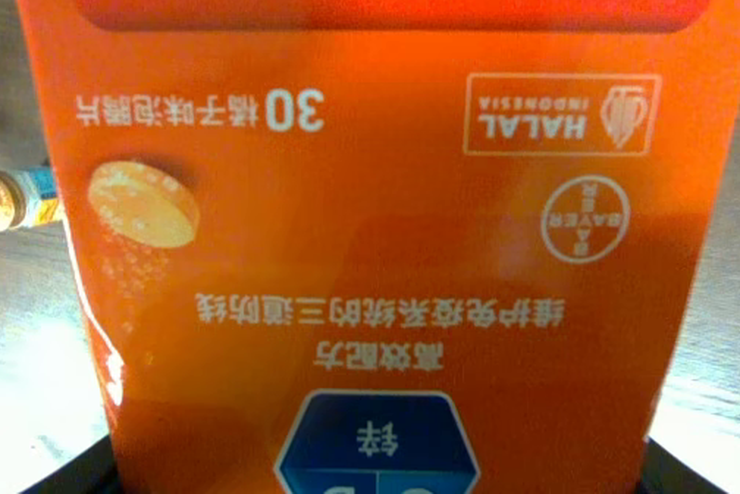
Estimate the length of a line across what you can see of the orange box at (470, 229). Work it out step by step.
Real size ≈ 6.5 cm
Edge pixels: (68, 229), (705, 229)
Size in pixels = 705 - 68 = 637 px
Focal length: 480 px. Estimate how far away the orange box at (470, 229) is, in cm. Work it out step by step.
Distance from the camera = focal length * real size / size in pixels = 480 * 6.5 / 637 = 4.9 cm
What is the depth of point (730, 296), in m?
0.264
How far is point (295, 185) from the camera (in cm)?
4.6
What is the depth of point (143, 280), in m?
0.050
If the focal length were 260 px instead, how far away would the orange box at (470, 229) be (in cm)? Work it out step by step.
Distance from the camera = focal length * real size / size in pixels = 260 * 6.5 / 637 = 2.7 cm
